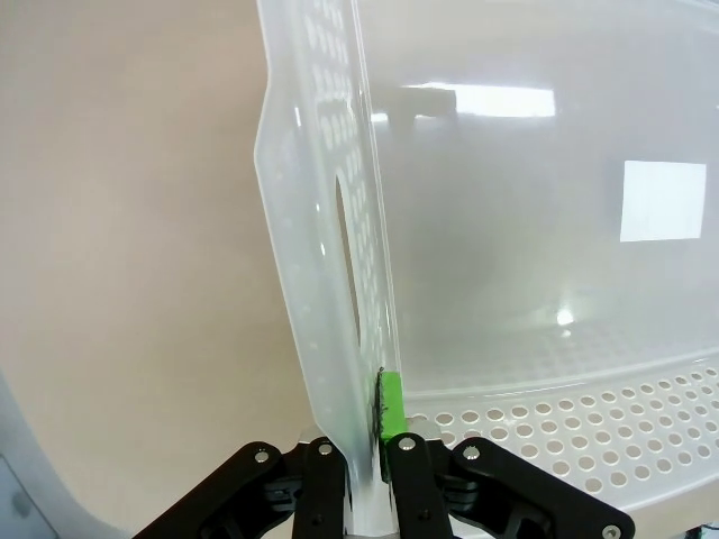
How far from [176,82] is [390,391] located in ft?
0.544

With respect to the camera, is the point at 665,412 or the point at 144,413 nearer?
the point at 665,412

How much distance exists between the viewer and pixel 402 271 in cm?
18.9

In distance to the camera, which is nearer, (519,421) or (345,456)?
(345,456)

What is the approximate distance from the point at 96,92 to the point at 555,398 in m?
0.301

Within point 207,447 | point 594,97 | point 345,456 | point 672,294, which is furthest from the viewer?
point 207,447

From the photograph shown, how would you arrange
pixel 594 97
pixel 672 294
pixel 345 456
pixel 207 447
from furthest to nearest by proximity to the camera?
pixel 207 447, pixel 672 294, pixel 594 97, pixel 345 456

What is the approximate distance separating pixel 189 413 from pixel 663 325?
29.5 centimetres

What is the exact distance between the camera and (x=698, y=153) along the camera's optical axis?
0.509 ft

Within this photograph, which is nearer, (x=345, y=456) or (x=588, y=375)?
(x=345, y=456)

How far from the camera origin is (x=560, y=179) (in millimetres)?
167

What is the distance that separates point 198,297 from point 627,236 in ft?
0.734

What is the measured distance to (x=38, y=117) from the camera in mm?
181

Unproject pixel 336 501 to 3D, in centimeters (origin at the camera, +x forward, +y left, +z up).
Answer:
(8.2, 0.5, -5.1)

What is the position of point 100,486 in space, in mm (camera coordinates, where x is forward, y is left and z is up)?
(298, 248, -203)

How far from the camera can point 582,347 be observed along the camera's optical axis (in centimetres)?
19.9

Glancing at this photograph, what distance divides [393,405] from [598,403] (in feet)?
0.460

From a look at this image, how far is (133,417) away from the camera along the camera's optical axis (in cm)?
24.7

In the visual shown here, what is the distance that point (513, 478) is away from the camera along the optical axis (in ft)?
0.269

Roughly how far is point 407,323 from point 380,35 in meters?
0.134

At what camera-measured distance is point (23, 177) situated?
7.78 inches

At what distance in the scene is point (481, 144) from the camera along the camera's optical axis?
0.542 feet

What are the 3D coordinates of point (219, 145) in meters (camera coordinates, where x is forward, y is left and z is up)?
(0.173, 0.064, 0.060)
